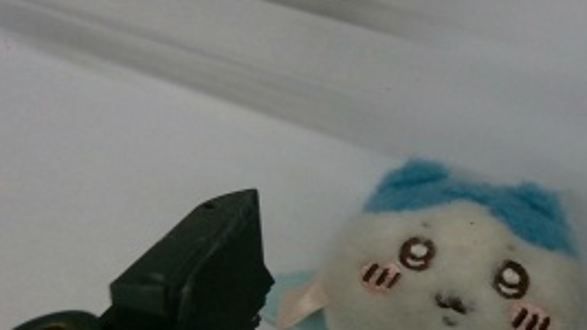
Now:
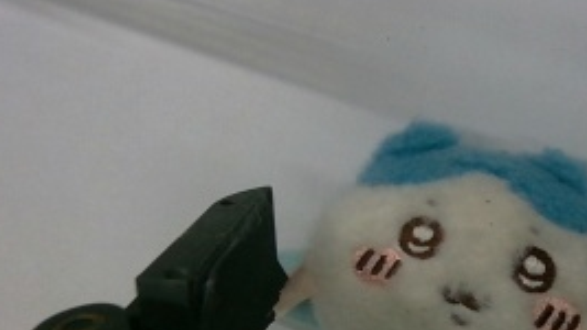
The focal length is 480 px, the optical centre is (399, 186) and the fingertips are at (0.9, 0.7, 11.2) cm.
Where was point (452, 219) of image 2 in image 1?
[443, 238]
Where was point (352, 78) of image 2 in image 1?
[357, 121]
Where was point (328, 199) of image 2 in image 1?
[338, 223]
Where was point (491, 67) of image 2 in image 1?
[477, 113]
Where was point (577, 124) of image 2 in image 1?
[550, 161]
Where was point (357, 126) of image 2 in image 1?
[361, 163]
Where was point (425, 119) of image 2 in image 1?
[420, 157]
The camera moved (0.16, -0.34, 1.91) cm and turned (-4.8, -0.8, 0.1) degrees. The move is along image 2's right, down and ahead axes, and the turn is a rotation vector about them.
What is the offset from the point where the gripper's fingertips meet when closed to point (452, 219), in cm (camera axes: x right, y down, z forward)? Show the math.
In image 1: (443, 238)
Lens distortion: small
Without the rotation = (443, 238) rotated by (4.8, 0.8, -0.1) degrees = (450, 198)
Shift in y = 198 - 219 = -21 px
Pixels from centre = 198 - 186 = 12 px
Depth = (focal length * move down - pixels from centre * move ahead) / shift = (480 * (-0.34) - 12 * 1.91) / (-21) = (-163.2 - 22.92) / (-21) = -186.12 / (-21) = 8.9 cm
Right of the camera = (x - centre x) * depth / focal length = (452 - 399) * 8.9 / 480 = 1.0 cm
Down from the camera = (y - centre y) * depth / focal length = (219 - 186) * 8.9 / 480 = 0.6 cm
From the fingertips = (right, down, depth) - fingertips = (1.0, 0.6, 8.9) - (0.9, 0.7, 11.2) = (0.1, -0.1, -2.3) cm
Between the fingers? yes
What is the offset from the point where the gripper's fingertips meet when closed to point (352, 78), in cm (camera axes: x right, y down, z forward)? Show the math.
In image 1: (357, 121)
Lens distortion: small
Without the rotation = (357, 121) rotated by (4.8, 0.8, -0.1) degrees = (363, 80)
Shift in x = 363 - 352 = 11 px
Pixels from centre = 363 - 399 = -36 px
Depth = (focal length * move right - pixels from centre * move ahead) / shift = (480 * 0.16 - (-36) * 1.91) / 11 = (76.8 - (-68.76)) / 11 = 145.56 / 11 = 13.2 cm
Right of the camera = (x - centre x) * depth / focal length = (352 - 399) * 13.2 / 480 = -1.3 cm
Down from the camera = (y - centre y) * depth / focal length = (78 - 186) * 13.2 / 480 = -3.0 cm
From the fingertips = (right, down, depth) - fingertips = (-1.3, -3.0, 13.2) - (0.9, 0.7, 11.2) = (-2.2, -3.7, 2.0) cm
Between the fingers? no
